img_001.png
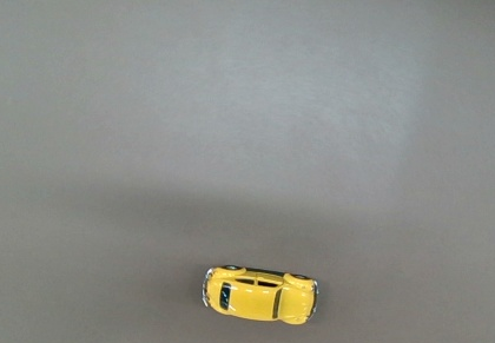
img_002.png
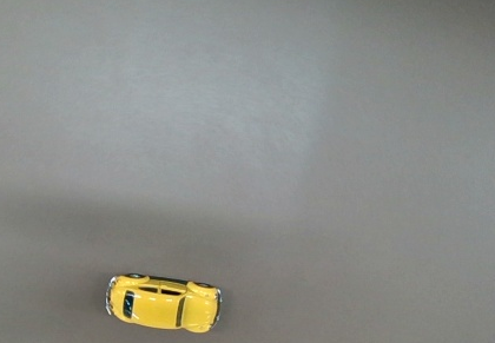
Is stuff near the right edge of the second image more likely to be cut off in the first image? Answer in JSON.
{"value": "yes"}
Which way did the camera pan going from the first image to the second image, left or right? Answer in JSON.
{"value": "right"}
